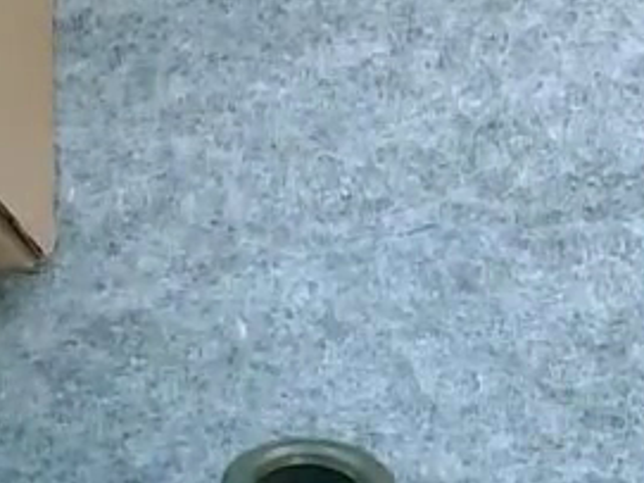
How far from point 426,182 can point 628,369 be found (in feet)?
0.18

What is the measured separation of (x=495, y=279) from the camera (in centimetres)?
20.4

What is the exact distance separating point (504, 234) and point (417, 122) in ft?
0.10

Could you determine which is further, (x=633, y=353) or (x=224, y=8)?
(x=224, y=8)

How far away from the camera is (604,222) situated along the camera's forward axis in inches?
8.11

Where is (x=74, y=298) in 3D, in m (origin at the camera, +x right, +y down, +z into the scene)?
(-0.048, 0.011, 0.212)

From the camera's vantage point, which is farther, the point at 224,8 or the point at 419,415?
the point at 224,8

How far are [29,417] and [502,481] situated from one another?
8.8 centimetres

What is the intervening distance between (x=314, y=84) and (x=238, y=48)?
0.02 m

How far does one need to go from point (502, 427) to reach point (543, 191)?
0.05 metres

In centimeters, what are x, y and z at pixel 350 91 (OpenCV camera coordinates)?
(0.6, -3.1, 22.4)

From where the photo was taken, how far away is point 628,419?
0.19m

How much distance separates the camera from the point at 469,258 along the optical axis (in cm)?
20.6

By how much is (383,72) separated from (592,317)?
6.7 cm

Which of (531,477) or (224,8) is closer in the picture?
(531,477)

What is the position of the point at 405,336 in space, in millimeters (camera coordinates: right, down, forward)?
(16, 18, 201)

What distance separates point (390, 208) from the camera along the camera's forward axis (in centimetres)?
21.2

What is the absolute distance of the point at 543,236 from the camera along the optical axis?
206 mm

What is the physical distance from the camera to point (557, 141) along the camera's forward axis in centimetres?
21.4

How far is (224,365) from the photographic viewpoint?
202 millimetres

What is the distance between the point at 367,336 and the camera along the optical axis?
201 millimetres
